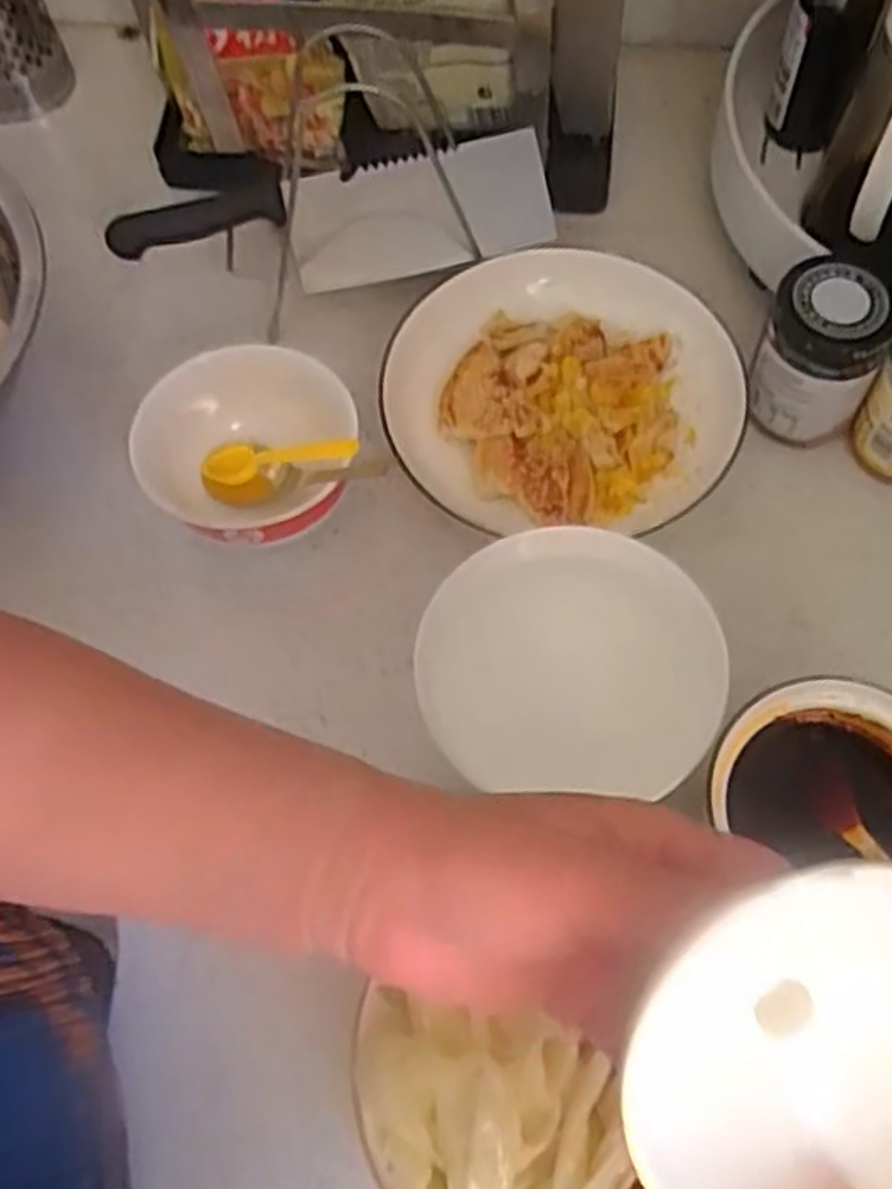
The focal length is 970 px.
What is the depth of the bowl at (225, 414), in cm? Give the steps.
Edges: (128, 437), (359, 437)
Physical size ≈ 12.6 cm
Size in pixels = 359 - 128 = 231 px
Distance from the camera = focal length * physical size / size in pixels = 970 * 12.6 / 231 = 52.9 cm
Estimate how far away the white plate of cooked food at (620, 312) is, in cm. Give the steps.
Edges: (378, 390), (746, 390)
Physical size ≈ 21.5 cm
Size in pixels = 746 - 378 = 368 px
Distance from the camera = focal length * physical size / size in pixels = 970 * 21.5 / 368 = 56.7 cm
